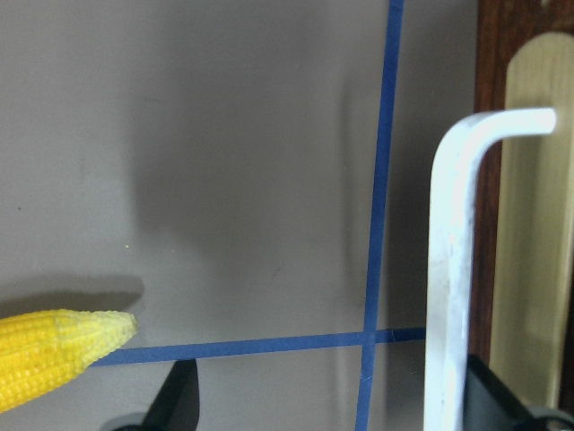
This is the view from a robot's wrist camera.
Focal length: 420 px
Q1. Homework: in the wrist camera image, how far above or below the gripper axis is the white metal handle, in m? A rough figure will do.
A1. 0.08m up.

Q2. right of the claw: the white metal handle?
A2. Yes

